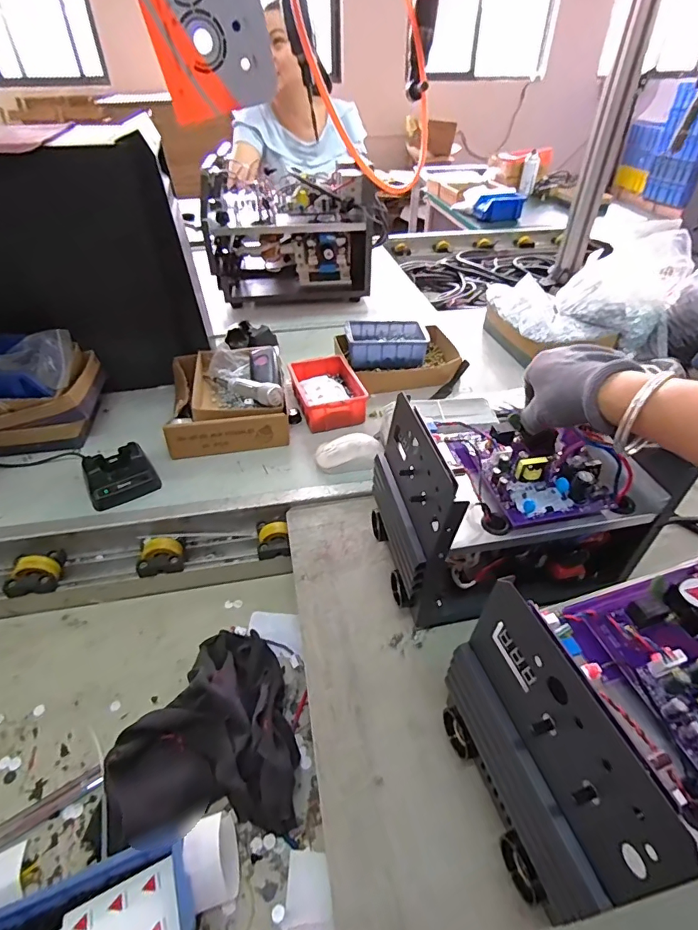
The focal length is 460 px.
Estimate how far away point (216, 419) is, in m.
0.693
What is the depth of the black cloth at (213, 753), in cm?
45.5
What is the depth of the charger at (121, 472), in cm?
60.5
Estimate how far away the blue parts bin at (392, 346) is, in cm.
84.2
